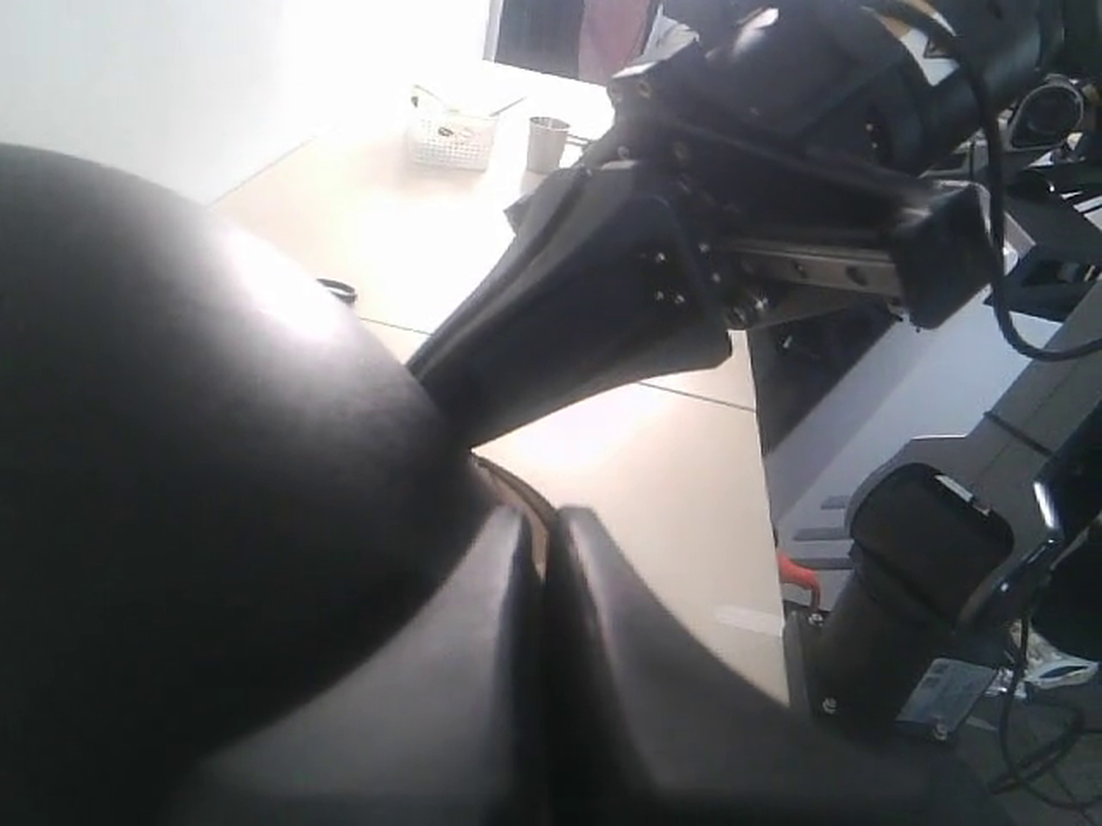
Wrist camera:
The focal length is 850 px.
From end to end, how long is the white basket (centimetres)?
12 cm or so.
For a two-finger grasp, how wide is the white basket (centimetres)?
7 cm, roughly.
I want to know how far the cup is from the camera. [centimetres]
About 122 cm.
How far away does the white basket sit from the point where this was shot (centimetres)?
Depth: 119 cm.
